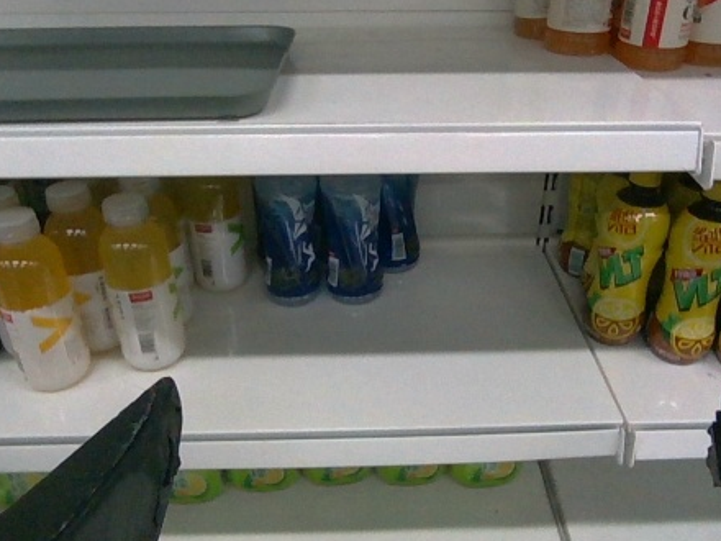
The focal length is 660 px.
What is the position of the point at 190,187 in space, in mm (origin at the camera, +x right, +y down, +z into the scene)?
(-194, -95, 752)

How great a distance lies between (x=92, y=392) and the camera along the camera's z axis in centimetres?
67.9

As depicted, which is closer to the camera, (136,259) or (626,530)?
(136,259)

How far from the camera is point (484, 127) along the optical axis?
464mm

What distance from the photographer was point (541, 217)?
90.3 centimetres

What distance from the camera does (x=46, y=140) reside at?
1.511 feet

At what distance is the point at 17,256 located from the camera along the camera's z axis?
60.9cm

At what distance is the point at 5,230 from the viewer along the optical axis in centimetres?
59.8

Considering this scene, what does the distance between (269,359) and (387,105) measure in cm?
33.1

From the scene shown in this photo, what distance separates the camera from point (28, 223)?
0.604 m

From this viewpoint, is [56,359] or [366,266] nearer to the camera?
[56,359]

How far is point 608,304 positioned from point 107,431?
0.686 meters

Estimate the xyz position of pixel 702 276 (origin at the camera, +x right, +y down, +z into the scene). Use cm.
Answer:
(33.8, 0.6, 63.3)

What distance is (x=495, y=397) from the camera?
66.2 cm

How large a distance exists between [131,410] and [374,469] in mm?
834

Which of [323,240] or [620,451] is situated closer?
[620,451]

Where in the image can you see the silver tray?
(71, 74)

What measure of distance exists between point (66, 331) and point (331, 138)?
36.4 cm
